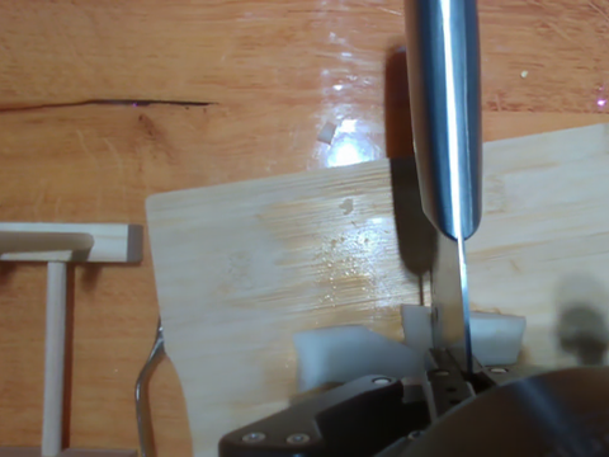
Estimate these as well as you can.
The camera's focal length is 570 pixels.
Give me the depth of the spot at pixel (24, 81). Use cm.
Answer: around 32.5 cm
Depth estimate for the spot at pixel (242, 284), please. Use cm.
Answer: around 29.5 cm
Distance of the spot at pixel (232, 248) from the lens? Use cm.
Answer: around 29.5 cm
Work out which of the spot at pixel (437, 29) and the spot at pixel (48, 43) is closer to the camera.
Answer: the spot at pixel (437, 29)
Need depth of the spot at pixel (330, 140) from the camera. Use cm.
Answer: around 30.9 cm
